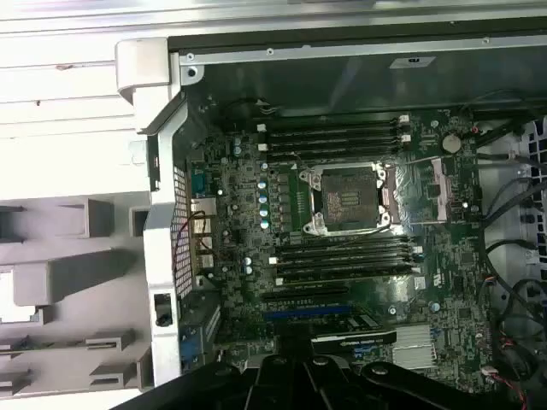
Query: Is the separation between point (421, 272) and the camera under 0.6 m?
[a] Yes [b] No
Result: a
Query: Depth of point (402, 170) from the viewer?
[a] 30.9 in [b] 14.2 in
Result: b
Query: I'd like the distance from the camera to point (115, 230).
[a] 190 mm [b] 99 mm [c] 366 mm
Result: c
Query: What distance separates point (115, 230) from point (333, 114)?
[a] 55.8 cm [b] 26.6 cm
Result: b
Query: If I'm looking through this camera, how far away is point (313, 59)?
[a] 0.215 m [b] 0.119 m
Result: a
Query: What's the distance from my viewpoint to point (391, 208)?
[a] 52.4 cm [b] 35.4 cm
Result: b
